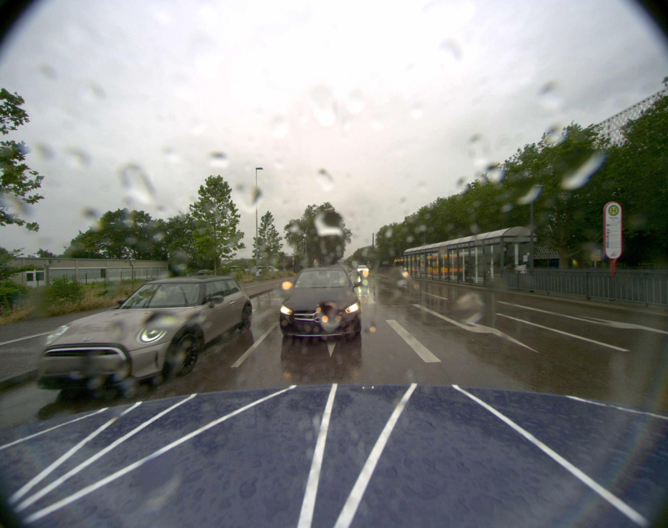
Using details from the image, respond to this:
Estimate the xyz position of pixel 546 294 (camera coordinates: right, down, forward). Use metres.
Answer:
(8.33, 1.09, 9.24)

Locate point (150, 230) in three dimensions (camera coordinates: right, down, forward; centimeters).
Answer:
(-4436, -871, 5634)

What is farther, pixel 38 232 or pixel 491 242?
pixel 491 242

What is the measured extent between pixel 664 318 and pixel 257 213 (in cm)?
2645

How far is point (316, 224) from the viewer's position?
55.2m

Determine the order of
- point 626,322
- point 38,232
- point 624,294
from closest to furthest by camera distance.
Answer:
point 626,322 → point 624,294 → point 38,232

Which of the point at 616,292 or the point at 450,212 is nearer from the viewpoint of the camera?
the point at 616,292

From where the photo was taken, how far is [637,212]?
79.4ft

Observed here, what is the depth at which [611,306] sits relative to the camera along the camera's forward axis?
7.25 m

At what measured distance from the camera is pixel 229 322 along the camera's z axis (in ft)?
16.2

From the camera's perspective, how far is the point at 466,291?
1287 cm

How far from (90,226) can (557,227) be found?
98.2m

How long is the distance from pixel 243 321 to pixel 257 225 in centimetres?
2134

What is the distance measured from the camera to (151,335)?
10.2 ft

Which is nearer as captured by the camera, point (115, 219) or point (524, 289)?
point (524, 289)

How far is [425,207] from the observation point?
60517mm

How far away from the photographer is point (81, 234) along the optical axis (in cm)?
5569

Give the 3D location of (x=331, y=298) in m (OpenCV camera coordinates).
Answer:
(-0.09, 0.71, 5.32)

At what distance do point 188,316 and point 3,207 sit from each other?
8.37 m

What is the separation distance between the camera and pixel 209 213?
17.5 metres

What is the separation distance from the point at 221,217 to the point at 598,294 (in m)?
22.3

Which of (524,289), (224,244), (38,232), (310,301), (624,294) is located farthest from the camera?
(224,244)

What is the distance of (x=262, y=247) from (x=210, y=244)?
498 inches
